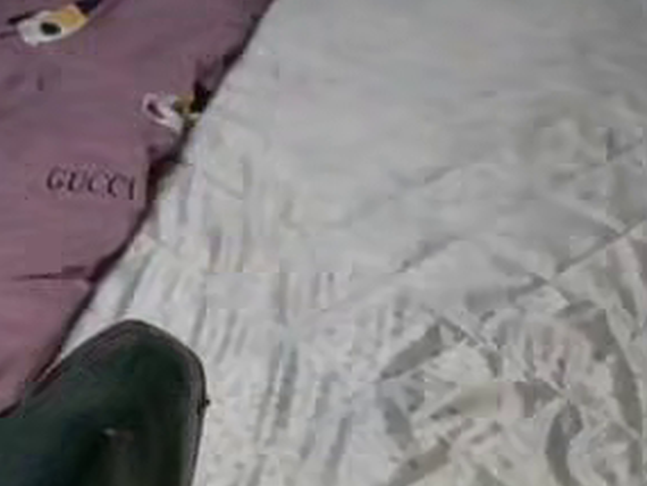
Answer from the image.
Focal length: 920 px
Depth to the surface at (x=89, y=287), please. I need it in mm.
817

Depth to the surface at (x=618, y=116), please. I need it in mm.
978

please estimate depth for the surface at (x=46, y=434)
I need it in mm.
74

How far from the camera would you say the surface at (x=614, y=239) is, in mm?
795

At what distance from the camera does the surface at (x=598, y=139) appear, in mm?
941

The surface at (x=187, y=373) nearer to the lens than the surface at (x=110, y=48)? (yes/no)
yes

Judging from the image, how far is the surface at (x=46, y=434) from the surface at (x=598, y=139), in mm?
926

